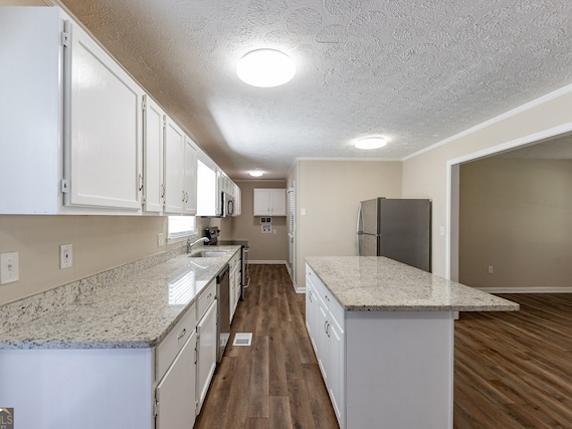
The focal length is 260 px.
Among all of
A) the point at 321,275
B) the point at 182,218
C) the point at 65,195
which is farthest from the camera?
the point at 182,218

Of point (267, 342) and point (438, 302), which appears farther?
point (267, 342)

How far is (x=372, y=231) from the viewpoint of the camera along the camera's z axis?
3870 mm

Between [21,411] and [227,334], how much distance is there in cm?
176

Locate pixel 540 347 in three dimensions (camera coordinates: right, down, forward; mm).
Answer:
(2589, 1358, 2850)

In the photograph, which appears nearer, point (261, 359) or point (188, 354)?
point (188, 354)

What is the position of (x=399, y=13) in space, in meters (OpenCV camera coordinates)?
(0.57, -1.01, 1.36)

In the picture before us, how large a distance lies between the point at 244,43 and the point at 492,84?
1.95 meters

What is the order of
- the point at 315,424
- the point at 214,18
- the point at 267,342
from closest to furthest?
the point at 214,18 < the point at 315,424 < the point at 267,342

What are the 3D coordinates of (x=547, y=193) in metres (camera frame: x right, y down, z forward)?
(4.55, -0.37, 4.88)

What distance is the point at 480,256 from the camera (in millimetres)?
4819

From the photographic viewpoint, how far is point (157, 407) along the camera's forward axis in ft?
3.41

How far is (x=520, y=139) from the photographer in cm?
266

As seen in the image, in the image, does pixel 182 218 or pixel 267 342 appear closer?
pixel 267 342

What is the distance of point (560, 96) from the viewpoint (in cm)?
230

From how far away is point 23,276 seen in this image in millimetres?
1083

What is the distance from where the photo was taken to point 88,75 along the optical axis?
1.02m

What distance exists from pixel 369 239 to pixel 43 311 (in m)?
3.66

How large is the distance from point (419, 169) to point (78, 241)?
14.7 ft

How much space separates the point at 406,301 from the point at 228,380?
1.56m

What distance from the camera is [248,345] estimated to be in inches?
107

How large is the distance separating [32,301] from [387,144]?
4044mm

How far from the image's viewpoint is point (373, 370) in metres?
1.52
